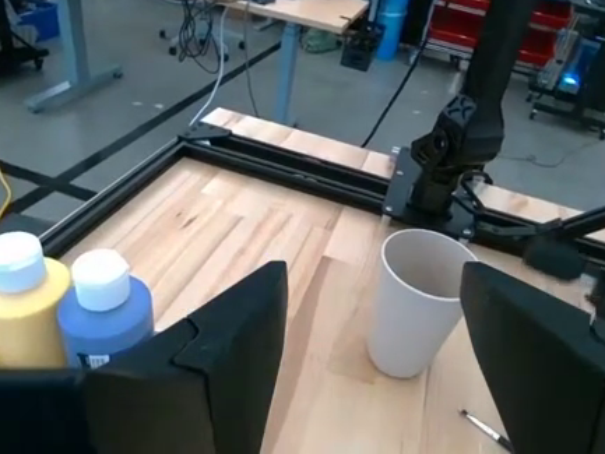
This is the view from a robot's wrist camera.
To put the cup where the yellow bottle is, should it go right or left in the photo?

left

i'm wondering: would 10 inches forward take the fingertips past the cup? Yes or no?

yes

As seen in this image, should the gripper go down or up to get clear of the cup?

up

